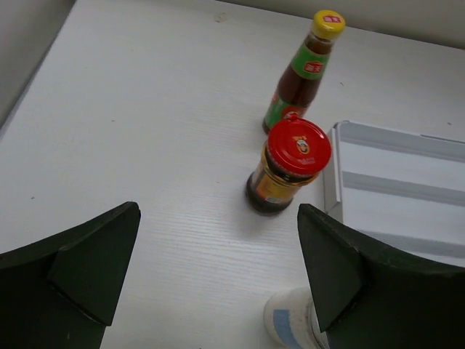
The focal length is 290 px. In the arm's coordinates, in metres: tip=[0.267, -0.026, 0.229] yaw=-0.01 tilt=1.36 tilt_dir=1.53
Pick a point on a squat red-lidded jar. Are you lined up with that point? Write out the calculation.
Squat red-lidded jar: at (296, 152)
Spot straight below the gripper: (193, 274)
Error right in the picture ≈ 0.086 m
Error up in the picture ≈ 0.096 m
Picture right, in the arm's axes = (cos(yaw), sin(yaw)) = (cos(-0.01), sin(-0.01)) = (1.000, -0.010)
Picture up, in the arm's axes = (-sin(yaw), cos(yaw)) = (0.010, 1.000)
Move = error right · picture right + error up · picture up = 0.086 · (1.000, -0.010) + 0.096 · (0.010, 1.000) = (0.087, 0.095) m
Target = tip + move = (0.267, -0.026) + (0.087, 0.095) = (0.354, 0.069) m
Length of the move = √(0.087² + 0.095²) = 0.129 m
Lined up (within 0.02 m)? 0.129 ≥ 0.02, so no
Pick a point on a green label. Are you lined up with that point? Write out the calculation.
Green label: at (309, 65)
Spot straight below the gripper: (193, 274)
Error right in the picture ≈ 0.110 m
Error up in the picture ≈ 0.208 m
Picture right, in the arm's axes = (cos(yaw), sin(yaw)) = (cos(-0.01), sin(-0.01)) = (1.000, -0.010)
Picture up, in the arm's axes = (-sin(yaw), cos(yaw)) = (0.010, 1.000)
Move = error right · picture right + error up · picture up = 0.110 · (1.000, -0.010) + 0.208 · (0.010, 1.000) = (0.112, 0.207) m
Target = tip + move = (0.267, -0.026) + (0.112, 0.207) = (0.379, 0.181) m
Length of the move = √(0.112² + 0.207²) = 0.235 m
Lined up (within 0.02 m)? 0.235 ≥ 0.02, so no
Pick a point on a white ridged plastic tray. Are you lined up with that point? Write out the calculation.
White ridged plastic tray: at (394, 183)
Spot straight below the gripper: (193, 274)
Error right in the picture ≈ 0.292 m
Error up in the picture ≈ 0.134 m
Picture right, in the arm's axes = (cos(yaw), sin(yaw)) = (cos(-0.01), sin(-0.01)) = (1.000, -0.010)
Picture up, in the arm's axes = (-sin(yaw), cos(yaw)) = (0.010, 1.000)
Move = error right · picture right + error up · picture up = 0.292 · (1.000, -0.010) + 0.134 · (0.010, 1.000) = (0.293, 0.131) m
Target = tip + move = (0.267, -0.026) + (0.293, 0.131) = (0.560, 0.105) m
Length of the move = √(0.293² + 0.131²) = 0.321 m
Lined up (within 0.02 m)? 0.321 ≥ 0.02, so no
